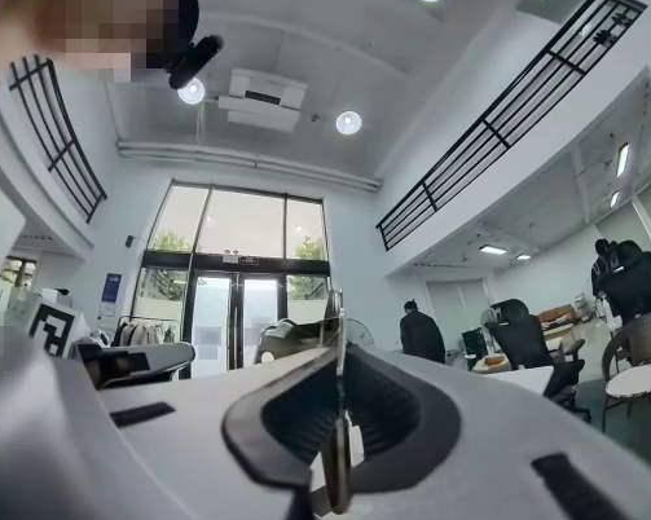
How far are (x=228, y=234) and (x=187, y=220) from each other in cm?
93.5

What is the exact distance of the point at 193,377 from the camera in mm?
2480

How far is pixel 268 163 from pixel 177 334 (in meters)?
3.68

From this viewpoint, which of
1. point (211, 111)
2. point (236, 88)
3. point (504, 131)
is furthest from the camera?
point (211, 111)

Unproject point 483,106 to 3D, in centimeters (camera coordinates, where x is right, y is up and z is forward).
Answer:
(237.8, 235.8, 191.6)

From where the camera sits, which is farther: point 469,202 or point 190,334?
point 190,334

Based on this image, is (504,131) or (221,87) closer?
(504,131)

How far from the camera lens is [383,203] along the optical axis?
177.94 inches

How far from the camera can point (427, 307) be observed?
4.03 meters

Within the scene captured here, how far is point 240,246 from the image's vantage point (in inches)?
143.54

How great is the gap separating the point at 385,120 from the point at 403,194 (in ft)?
6.91

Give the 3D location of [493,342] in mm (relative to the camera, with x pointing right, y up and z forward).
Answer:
(4361, -2241, 3861)

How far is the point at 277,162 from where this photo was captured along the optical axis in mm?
3900

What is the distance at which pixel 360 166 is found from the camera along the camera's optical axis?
516.7cm

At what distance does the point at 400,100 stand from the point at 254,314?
17.850ft

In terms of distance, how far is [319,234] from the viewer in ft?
14.46

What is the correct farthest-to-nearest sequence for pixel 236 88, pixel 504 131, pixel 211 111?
pixel 211 111, pixel 236 88, pixel 504 131

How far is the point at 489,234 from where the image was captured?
2.98 meters

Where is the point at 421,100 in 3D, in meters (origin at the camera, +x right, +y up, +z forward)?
(1.849, 3.188, 2.896)

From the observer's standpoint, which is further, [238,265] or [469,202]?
[238,265]

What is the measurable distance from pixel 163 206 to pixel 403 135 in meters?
5.25

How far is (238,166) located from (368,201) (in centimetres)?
330.4

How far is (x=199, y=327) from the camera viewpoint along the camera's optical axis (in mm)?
2829
